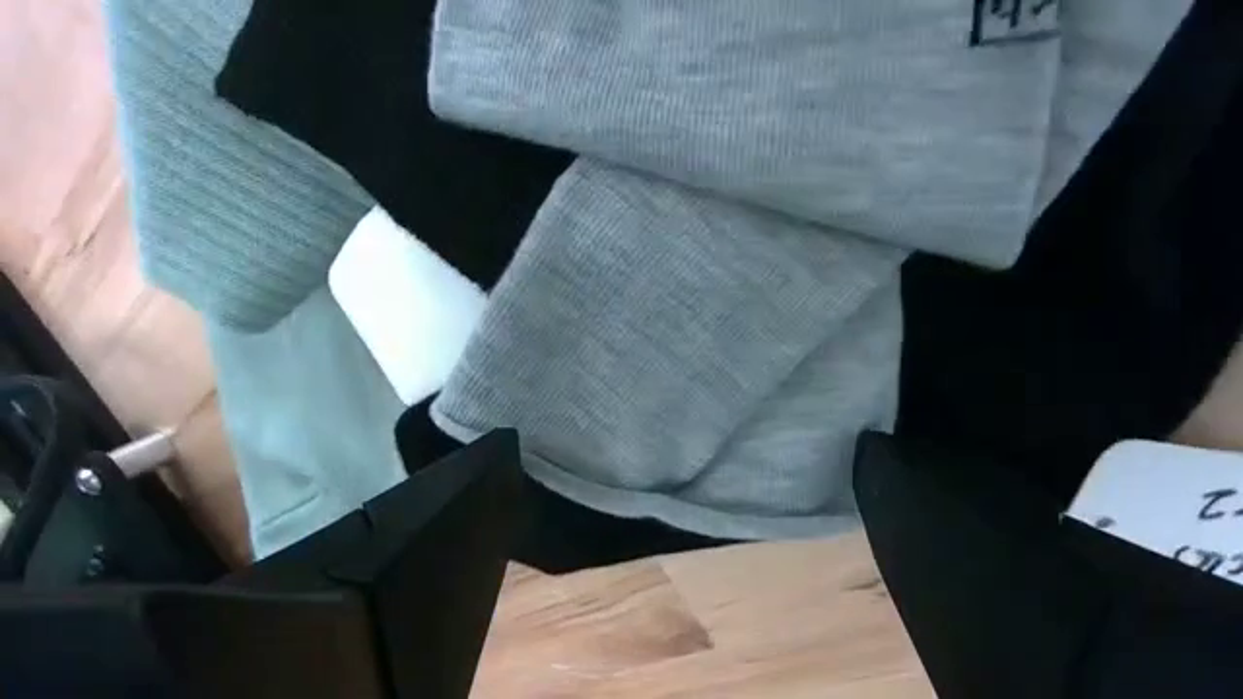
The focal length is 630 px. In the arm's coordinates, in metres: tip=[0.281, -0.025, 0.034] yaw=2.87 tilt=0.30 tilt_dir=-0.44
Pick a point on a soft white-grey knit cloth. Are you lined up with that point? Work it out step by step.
Soft white-grey knit cloth: at (684, 348)
Going straight down, the gripper lands at: (687, 457)
Error right in the picture ≈ 0.000 m
Error up in the picture ≈ 0.020 m
Picture right, in the arm's axes = (cos(yaw), sin(yaw)) = (cos(2.87), sin(2.87)) = (-0.963, 0.268)
Picture up, in the arm's axes = (-sin(yaw), cos(yaw)) = (-0.268, -0.963)
Move = error right * picture right + error up * picture up = 0.000 * (-0.963, 0.268) + 0.020 * (-0.268, -0.963) = (-0.005, -0.019) m
New position = tip + move = (0.281, -0.025) + (-0.005, -0.019) = (0.276, -0.044) m
Length of the move = sqrt((-0.005)^2 + (-0.019)^2) = 0.01965 m
Lined up (within 0.02 m)? 0.01965 < 0.02, so yes
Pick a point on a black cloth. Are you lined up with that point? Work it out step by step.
Black cloth: at (325, 66)
Going straight down, the gripper lands at: (687, 457)
Error right in the picture ≈ -0.064 m
Error up in the picture ≈ 0.066 m
Picture right, in the arm's axes = (cos(yaw), sin(yaw)) = (cos(2.87), sin(2.87)) = (-0.963, 0.268)
Picture up, in the arm's axes = (-sin(yaw), cos(yaw)) = (-0.268, -0.963)
Move = error right * picture right + error up * picture up = -0.064 * (-0.963, 0.268) + 0.066 * (-0.268, -0.963) = (0.044, -0.081) m
New position = tip + move = (0.281, -0.025) + (0.044, -0.081) = (0.325, -0.106) m
Length of the move = sqrt(0.044^2 + (-0.081)^2) = 0.092 m
Lined up (within 0.02 m)? 0.092 >= 0.02, so no
